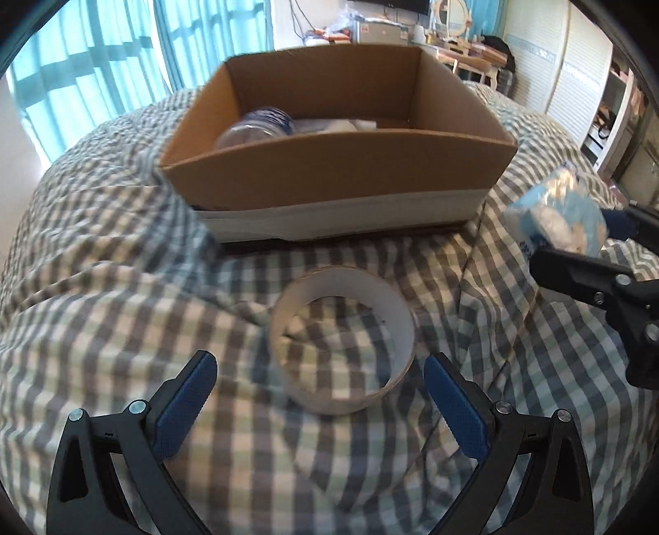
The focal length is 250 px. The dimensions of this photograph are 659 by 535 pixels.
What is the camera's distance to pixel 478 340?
0.14m

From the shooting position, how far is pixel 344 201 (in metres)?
0.15

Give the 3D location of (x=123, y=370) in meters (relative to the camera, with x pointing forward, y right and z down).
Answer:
(0.091, -0.096, 0.044)

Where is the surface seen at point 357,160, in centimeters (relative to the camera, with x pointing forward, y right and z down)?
(11.9, 1.9, -6.3)

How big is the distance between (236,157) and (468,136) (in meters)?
0.12

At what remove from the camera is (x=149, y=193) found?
0.21 metres

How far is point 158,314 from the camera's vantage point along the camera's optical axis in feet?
0.40

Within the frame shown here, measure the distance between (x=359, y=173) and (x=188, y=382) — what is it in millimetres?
128

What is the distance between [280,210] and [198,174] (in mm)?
55

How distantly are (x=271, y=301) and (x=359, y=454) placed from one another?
0.11m

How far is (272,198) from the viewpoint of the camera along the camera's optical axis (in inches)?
5.50

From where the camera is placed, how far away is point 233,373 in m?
0.13

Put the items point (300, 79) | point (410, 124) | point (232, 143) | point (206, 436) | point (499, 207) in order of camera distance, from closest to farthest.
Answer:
1. point (206, 436)
2. point (232, 143)
3. point (499, 207)
4. point (300, 79)
5. point (410, 124)

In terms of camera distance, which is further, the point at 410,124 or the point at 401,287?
the point at 410,124

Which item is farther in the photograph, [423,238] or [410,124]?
[410,124]

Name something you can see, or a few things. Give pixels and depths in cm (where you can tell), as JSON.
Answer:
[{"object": "checked bedcover", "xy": [103, 329]}, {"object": "tape roll", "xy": [342, 342], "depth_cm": 15.3}, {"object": "light blue tissue pack", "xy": [556, 214]}, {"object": "cardboard box", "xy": [342, 165], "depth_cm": 12.2}]

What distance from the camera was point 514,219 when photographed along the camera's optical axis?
8.6cm

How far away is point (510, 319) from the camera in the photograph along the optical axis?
0.483ft
